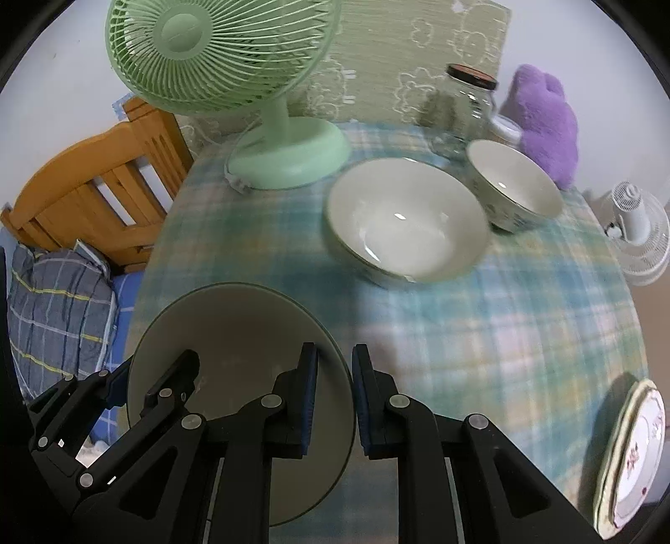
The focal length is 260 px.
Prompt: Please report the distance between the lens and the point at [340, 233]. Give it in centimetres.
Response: 17.1 cm

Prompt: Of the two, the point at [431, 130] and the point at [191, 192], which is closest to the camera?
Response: The point at [191, 192]

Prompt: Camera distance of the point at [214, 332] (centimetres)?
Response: 13.8 cm

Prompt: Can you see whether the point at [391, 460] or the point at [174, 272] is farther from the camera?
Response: The point at [174, 272]

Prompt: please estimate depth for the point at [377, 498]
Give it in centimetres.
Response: 14.1 cm

